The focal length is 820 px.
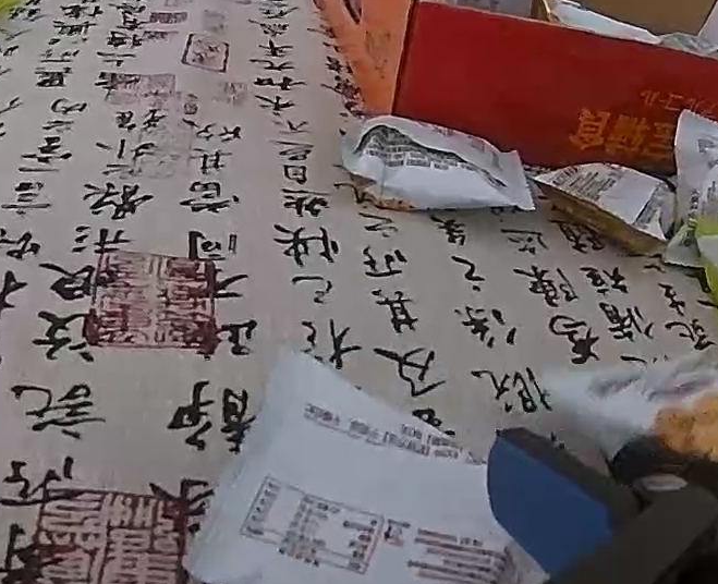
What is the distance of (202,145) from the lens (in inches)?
12.96

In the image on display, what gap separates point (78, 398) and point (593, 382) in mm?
137

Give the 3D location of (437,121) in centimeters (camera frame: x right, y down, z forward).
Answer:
(3.5, -7.4, 35.2)

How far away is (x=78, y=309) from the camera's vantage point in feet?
0.750

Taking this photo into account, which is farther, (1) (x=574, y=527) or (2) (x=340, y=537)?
(2) (x=340, y=537)

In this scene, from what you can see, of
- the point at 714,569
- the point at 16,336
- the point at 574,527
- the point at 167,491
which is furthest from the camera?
the point at 16,336

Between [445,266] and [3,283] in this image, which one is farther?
[445,266]

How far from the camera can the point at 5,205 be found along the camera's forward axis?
26.5 cm

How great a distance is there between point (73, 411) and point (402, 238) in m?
0.143

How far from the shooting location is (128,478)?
7.32 inches

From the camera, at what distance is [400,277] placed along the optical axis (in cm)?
27.9

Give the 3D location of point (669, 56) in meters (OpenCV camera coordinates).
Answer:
(0.146, -0.105, 0.346)

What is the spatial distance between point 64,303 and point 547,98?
228mm

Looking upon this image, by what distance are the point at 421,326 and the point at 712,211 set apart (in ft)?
0.511

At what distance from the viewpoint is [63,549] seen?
0.545 ft

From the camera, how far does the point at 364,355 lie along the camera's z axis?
0.242m

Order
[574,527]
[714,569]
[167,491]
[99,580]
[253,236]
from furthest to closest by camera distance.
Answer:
[253,236]
[167,491]
[99,580]
[574,527]
[714,569]

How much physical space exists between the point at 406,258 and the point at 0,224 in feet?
0.465

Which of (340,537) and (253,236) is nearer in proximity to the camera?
(340,537)

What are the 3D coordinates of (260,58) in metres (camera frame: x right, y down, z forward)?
(-0.051, -0.124, 0.419)

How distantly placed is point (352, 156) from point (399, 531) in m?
0.171

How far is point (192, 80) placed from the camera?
0.376 metres

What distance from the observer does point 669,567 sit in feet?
0.259
